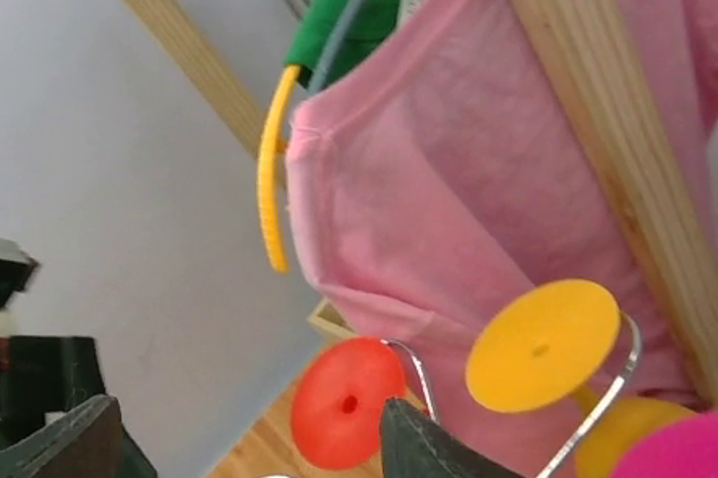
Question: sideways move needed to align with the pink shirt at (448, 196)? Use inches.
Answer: 4 to the right

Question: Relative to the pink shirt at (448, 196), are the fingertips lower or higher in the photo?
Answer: lower

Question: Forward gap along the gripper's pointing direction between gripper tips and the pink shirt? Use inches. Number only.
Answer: 8

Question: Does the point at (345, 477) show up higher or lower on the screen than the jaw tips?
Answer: lower

